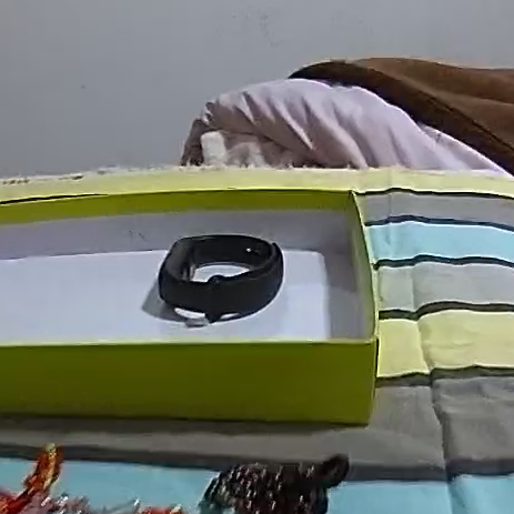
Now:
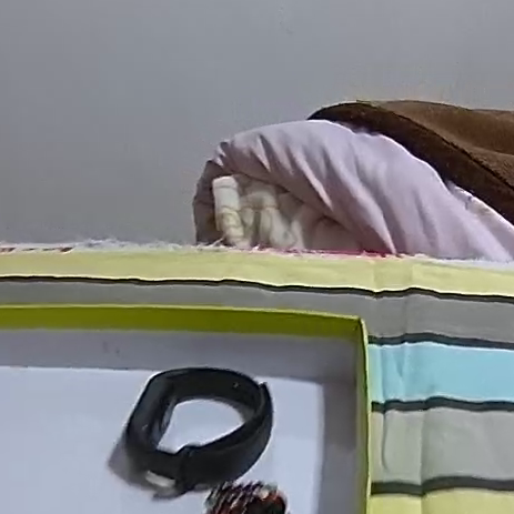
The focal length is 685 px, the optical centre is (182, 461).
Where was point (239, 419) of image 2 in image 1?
[255, 267]
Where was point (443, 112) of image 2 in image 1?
[412, 66]
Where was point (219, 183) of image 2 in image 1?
[206, 138]
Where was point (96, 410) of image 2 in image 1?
[126, 277]
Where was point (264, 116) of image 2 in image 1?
[245, 82]
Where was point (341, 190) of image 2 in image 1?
[321, 133]
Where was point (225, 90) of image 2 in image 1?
[202, 70]
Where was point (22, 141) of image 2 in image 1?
[9, 123]
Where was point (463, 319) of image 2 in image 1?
[440, 207]
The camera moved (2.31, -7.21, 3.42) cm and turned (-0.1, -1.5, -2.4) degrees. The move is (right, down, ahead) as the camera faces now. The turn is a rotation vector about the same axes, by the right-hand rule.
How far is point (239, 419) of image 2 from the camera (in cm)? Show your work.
In image 1: (255, 267)
Lens distortion: too large to triangulate
Estimated depth ≈ 29.0 cm
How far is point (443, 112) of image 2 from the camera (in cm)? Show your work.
In image 1: (412, 66)
Lens distortion: too large to triangulate
Estimated depth ≈ 59.8 cm
